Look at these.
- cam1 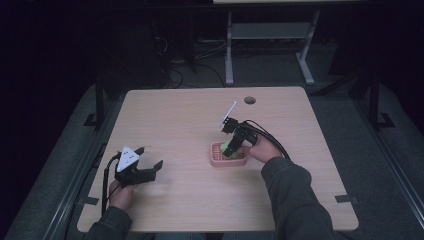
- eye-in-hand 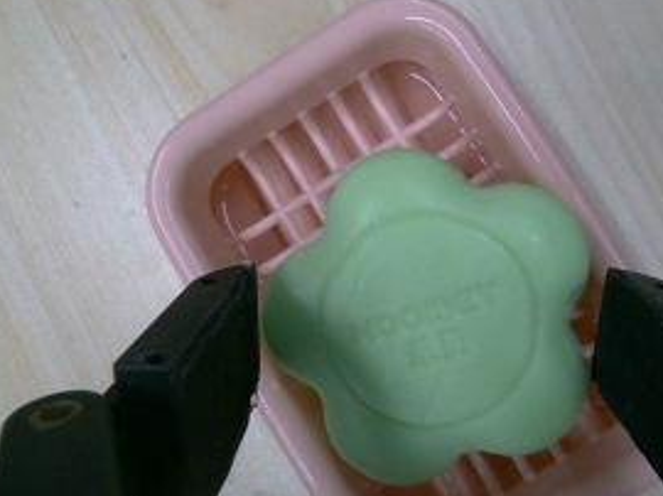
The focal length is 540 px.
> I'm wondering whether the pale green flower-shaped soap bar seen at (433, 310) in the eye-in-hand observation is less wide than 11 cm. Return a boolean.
True
